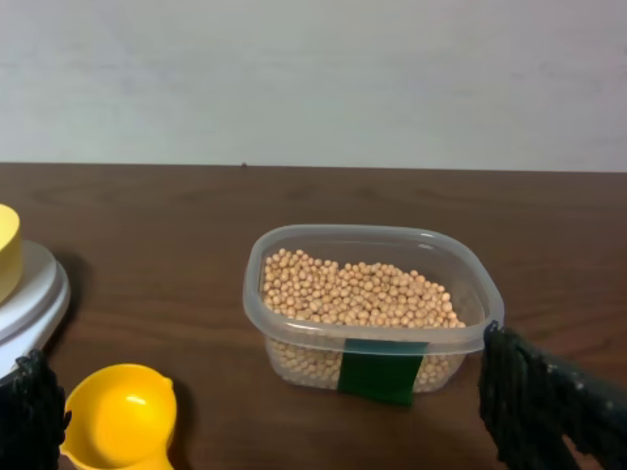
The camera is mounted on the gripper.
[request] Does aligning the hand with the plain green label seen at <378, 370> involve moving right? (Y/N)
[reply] Y
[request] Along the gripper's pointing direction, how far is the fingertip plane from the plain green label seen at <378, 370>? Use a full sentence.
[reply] The axial distance from the jaws to the plain green label seen at <378, 370> is 12.4 centimetres.
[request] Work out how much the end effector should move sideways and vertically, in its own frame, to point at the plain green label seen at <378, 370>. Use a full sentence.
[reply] To line the gripper up with the plain green label seen at <378, 370> in its own frame, it should move 7.2 centimetres right and 10.8 centimetres down.
